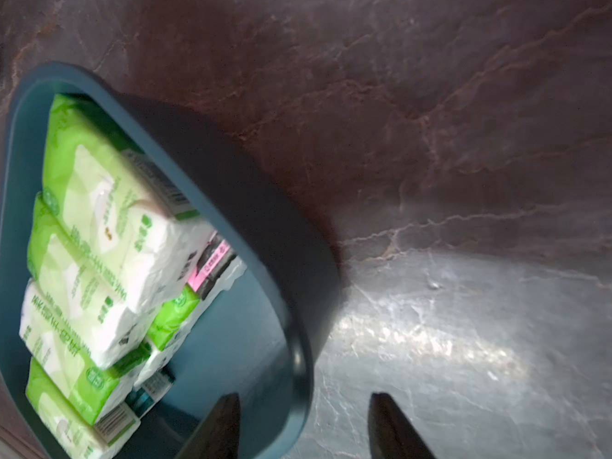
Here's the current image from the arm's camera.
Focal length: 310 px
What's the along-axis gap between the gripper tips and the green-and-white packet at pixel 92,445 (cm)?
5.0 cm from the fingertips.
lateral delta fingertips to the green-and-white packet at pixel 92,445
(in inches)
I'd say 4.9 in to the left.
